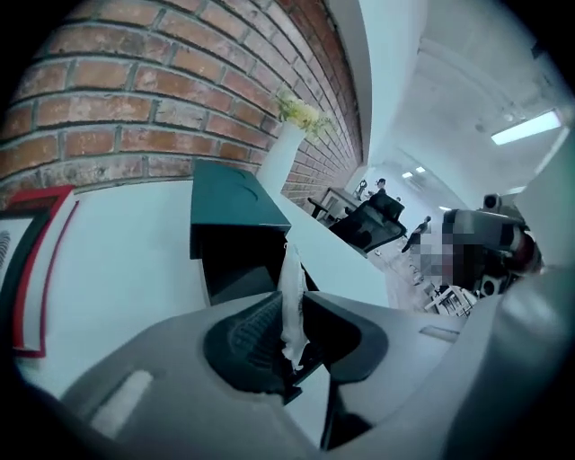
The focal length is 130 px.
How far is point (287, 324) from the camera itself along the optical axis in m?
0.100

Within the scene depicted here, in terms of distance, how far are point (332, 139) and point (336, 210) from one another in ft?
7.131

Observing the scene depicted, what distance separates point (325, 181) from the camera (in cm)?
129.7

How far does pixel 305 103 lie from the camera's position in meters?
0.282

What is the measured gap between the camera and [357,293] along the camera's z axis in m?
0.282

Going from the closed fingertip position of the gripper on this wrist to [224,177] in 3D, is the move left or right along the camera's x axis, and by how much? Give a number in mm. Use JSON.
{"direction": "left", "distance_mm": 141}

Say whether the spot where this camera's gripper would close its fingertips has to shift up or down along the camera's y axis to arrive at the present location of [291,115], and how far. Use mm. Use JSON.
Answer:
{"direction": "up", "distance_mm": 347}

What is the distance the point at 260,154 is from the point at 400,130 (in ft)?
9.863

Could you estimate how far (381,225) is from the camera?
1.020m

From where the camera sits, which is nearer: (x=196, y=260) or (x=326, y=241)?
(x=196, y=260)

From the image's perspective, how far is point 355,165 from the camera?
2028 millimetres

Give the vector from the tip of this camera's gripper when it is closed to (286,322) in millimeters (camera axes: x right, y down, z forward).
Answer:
(-10, 25, -9)

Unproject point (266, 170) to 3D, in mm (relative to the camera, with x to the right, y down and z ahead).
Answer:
(-66, -171, 377)

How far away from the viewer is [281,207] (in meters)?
0.445

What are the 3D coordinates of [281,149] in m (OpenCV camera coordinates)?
(-0.021, -0.224, 0.352)

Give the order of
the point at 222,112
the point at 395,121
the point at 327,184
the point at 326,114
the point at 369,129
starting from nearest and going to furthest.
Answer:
the point at 222,112
the point at 326,114
the point at 369,129
the point at 327,184
the point at 395,121

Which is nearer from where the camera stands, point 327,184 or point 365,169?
point 327,184

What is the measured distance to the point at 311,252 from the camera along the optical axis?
1.066 feet

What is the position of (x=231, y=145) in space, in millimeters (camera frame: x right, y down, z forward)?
(-167, -243, 341)

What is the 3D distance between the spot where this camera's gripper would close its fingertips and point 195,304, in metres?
0.123

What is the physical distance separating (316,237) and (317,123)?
1.056 feet

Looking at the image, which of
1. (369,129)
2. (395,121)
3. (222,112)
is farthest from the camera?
(395,121)

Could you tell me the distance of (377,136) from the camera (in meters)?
1.241

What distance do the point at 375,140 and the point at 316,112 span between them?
5.151 ft

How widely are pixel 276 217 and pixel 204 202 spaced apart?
0.364 ft

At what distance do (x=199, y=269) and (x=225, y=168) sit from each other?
0.246m

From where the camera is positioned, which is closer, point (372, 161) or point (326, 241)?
point (326, 241)
